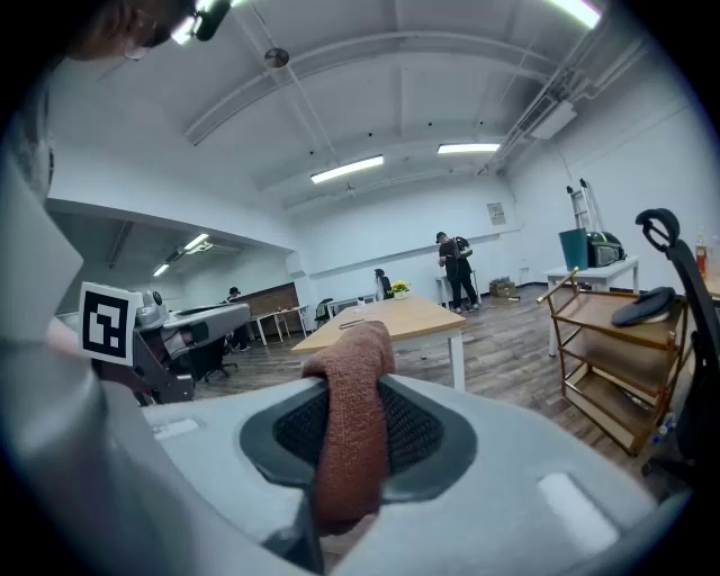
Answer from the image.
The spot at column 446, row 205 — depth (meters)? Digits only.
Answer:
3.49
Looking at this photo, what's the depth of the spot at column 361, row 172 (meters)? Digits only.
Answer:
3.15
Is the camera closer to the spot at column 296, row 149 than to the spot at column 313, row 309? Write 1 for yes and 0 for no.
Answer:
1
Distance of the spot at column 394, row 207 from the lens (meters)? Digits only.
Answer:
3.65
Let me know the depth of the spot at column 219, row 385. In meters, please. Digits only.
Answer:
1.90
